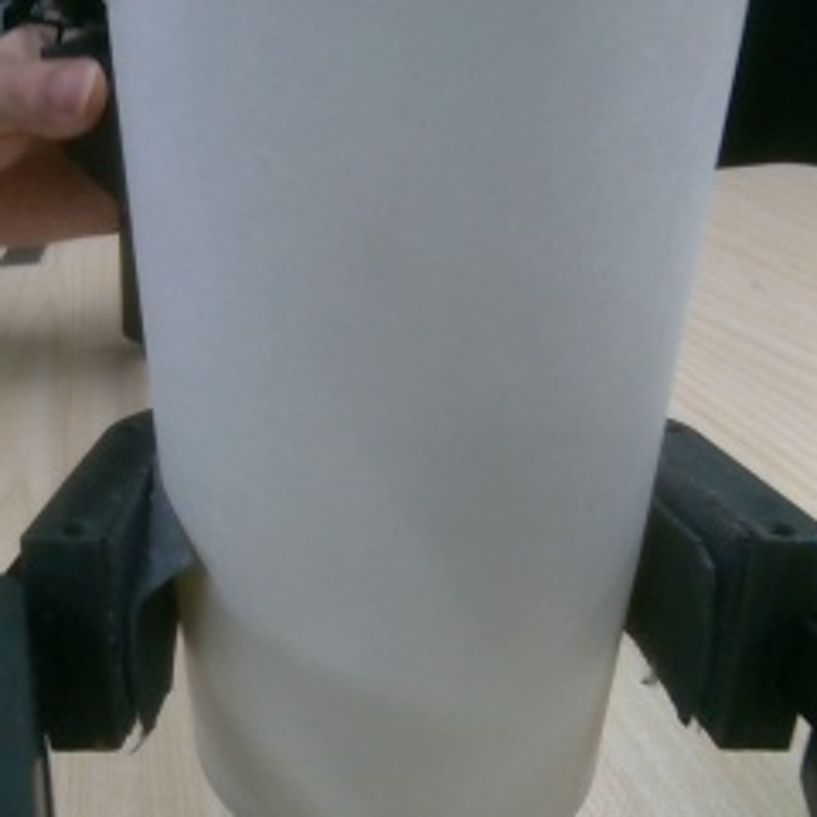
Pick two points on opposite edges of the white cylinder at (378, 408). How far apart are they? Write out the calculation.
True span ≈ 4.5 cm
Opposite edges: (158, 408), (665, 408)
Span in pixels = 665 - 158 = 507 px
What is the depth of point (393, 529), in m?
0.060
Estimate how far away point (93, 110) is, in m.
0.216
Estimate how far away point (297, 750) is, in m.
0.073
